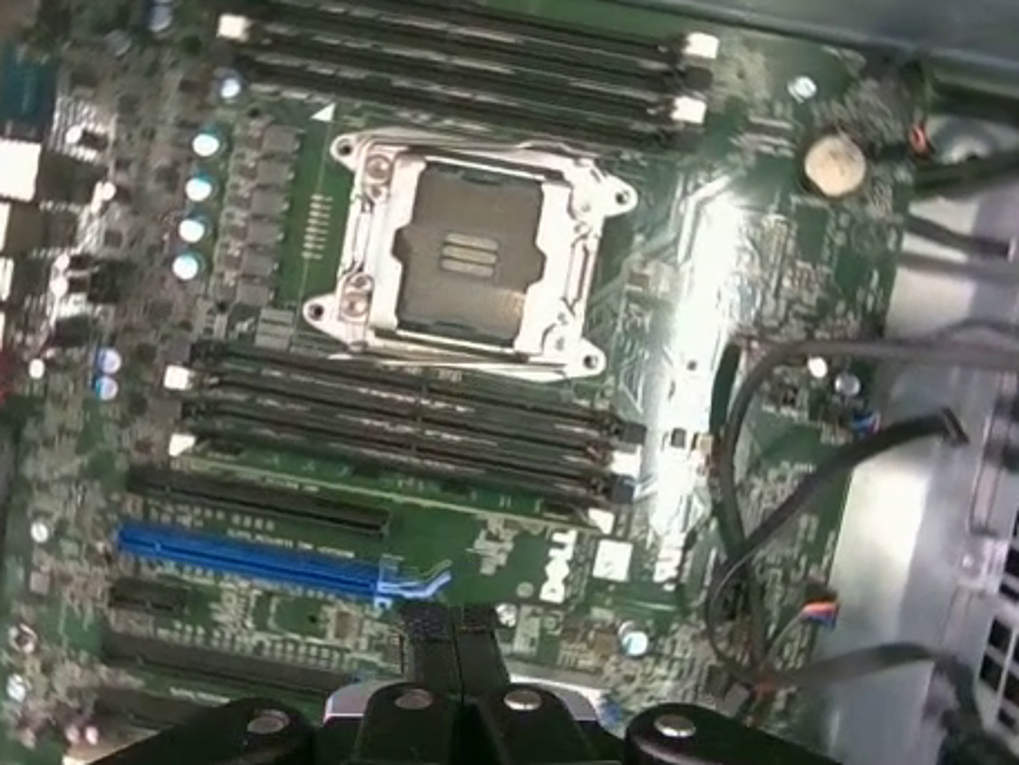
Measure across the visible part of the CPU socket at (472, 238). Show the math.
True size: about 7.6 cm
Opposite edges: (455, 366), (485, 143)
Size in the image = sqrt((485 - 455)^2 + (366 - 143)^2) = 225 px
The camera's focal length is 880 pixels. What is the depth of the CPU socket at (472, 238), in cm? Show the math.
Distance = focal length * true size / size in the image = 880 * 7.6 / 225 = 29.7 cm
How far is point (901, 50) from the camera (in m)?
0.289
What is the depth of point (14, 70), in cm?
29.2
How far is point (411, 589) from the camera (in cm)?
29.5
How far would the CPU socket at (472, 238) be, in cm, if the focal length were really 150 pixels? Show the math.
Distance = focal length * true size / size in the image = 150 * 7.6 / 225 = 5.1 cm
